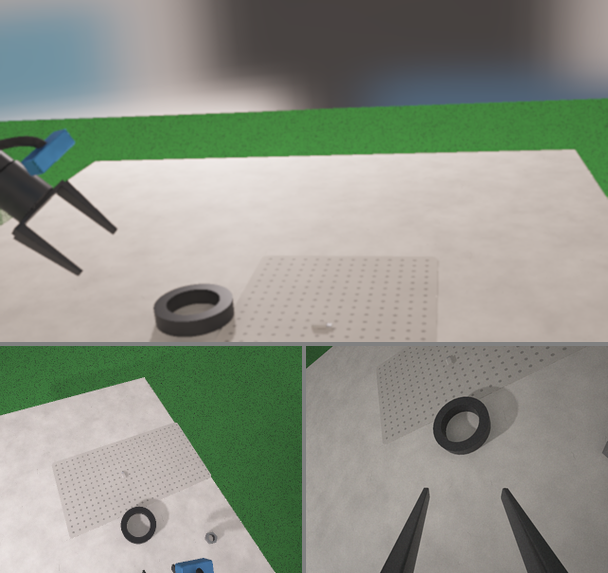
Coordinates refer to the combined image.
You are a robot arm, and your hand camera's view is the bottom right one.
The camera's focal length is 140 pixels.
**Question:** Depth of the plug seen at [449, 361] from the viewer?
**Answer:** About 33.1 cm.

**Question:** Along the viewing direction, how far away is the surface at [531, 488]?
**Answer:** About 21.6 cm.

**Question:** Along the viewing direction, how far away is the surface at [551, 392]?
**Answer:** About 23.9 cm.

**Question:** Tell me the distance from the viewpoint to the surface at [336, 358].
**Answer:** About 56.4 cm.

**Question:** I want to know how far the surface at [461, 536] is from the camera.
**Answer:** About 23.6 cm.

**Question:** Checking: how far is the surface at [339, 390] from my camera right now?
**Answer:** About 49.6 cm.

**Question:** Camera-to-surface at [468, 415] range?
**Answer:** About 28.5 cm.

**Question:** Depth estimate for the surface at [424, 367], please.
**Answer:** About 36.6 cm.

